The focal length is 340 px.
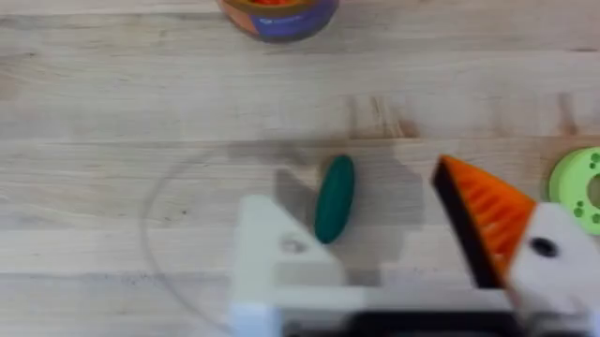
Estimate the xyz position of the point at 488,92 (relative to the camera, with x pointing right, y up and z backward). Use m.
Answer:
(0.213, 0.089, -0.380)

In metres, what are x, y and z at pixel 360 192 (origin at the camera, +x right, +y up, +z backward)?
(0.068, -0.022, -0.368)

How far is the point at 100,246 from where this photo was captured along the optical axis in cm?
36.3

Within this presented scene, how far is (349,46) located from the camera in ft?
1.276

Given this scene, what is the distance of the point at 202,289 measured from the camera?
35.7 centimetres

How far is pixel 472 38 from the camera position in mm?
389

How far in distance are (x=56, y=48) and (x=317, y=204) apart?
1.143 feet

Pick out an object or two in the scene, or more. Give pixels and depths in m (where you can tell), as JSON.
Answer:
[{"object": "bucket", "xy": [278, 14], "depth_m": 0.323}, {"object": "dark-green vegetable", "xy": [334, 198], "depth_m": 0.340}, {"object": "bare white holder", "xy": [271, 253]}]

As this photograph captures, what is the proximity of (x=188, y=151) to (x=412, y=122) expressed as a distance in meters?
0.248

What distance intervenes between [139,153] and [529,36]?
1.502ft

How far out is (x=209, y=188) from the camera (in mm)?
369

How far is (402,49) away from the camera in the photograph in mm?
388

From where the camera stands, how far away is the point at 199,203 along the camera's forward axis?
0.367 m

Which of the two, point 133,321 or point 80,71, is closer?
point 133,321

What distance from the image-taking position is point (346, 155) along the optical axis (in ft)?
1.186

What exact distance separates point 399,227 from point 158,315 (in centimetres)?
26.8
